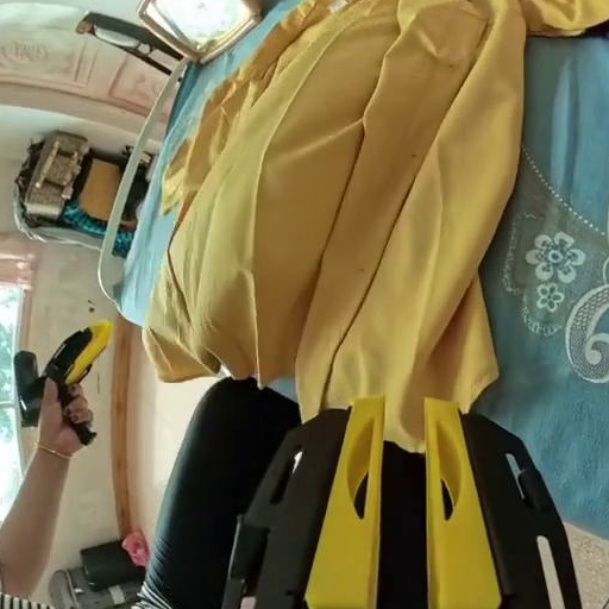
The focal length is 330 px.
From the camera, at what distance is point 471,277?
0.667 ft

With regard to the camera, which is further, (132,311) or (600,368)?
(132,311)

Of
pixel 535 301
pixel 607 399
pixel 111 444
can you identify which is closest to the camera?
pixel 607 399

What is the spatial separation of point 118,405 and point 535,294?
3934mm

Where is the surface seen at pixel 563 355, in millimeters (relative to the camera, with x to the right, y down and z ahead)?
(150, 21, 155)

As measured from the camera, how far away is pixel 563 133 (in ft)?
0.617

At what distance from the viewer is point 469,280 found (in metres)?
0.203

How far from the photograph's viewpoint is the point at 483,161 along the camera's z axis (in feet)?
0.705

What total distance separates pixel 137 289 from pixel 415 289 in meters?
0.919

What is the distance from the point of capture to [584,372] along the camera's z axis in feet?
0.467

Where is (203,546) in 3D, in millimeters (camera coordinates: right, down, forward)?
(-139, 267, 325)

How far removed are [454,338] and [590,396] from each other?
95 millimetres

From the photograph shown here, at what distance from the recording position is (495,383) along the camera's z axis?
7.31 inches

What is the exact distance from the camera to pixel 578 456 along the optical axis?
13.2 cm

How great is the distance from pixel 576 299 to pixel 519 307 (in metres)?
0.038

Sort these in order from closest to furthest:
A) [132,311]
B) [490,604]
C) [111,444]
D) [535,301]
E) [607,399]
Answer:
[490,604] → [607,399] → [535,301] → [132,311] → [111,444]

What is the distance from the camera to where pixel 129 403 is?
3318 millimetres

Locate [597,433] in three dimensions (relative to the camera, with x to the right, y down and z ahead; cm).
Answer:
(16.2, 6.3, 12.6)

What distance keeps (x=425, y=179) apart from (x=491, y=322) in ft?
0.396

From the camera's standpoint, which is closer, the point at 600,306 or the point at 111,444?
the point at 600,306

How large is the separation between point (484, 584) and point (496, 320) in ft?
0.604

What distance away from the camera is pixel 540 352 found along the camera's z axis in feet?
0.547

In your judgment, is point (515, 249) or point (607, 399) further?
point (515, 249)
